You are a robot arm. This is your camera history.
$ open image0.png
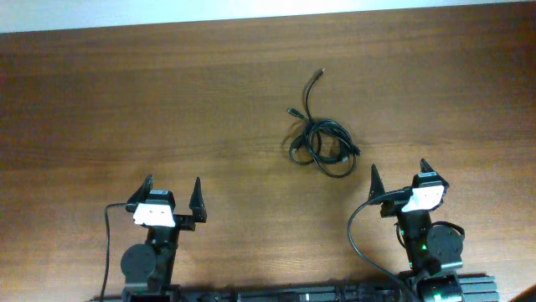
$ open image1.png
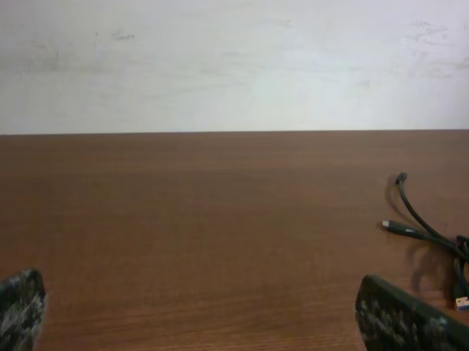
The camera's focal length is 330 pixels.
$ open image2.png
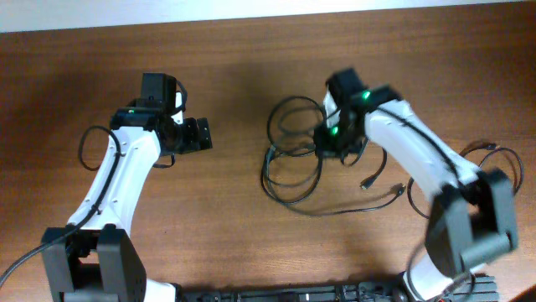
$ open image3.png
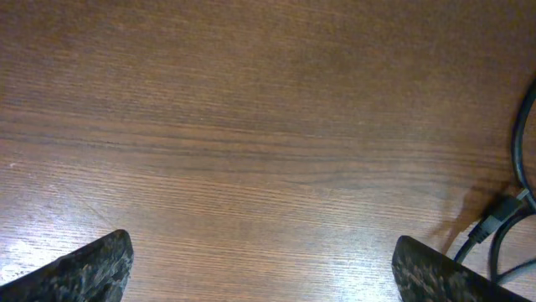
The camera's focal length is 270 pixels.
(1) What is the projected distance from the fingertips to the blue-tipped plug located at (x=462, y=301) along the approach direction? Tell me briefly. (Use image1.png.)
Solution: 0.149 m.
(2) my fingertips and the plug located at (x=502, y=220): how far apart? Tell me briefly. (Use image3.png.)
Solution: I'd put it at 0.218 m.
